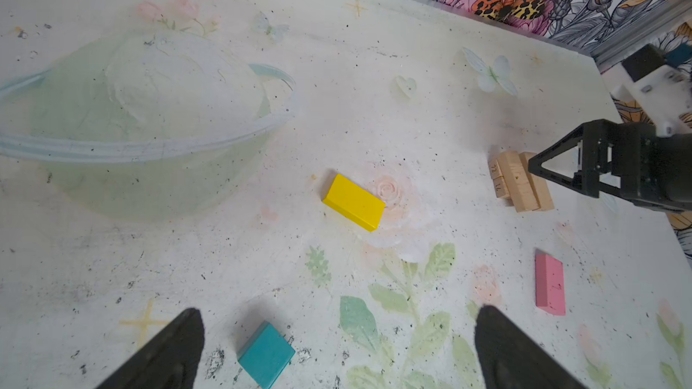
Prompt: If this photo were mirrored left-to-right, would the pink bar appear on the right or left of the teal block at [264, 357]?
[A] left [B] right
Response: [A]

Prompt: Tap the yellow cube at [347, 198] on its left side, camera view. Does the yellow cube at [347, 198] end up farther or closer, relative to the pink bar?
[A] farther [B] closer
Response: [B]

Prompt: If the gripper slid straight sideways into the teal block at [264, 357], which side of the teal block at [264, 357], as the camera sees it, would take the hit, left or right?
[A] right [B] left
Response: [A]

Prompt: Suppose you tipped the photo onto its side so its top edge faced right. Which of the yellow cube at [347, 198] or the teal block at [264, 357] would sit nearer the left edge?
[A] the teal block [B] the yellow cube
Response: [A]

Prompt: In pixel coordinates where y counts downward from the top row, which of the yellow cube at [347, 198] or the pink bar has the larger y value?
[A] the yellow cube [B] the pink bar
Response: [B]

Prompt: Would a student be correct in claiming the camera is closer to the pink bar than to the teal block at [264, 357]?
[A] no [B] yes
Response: [A]

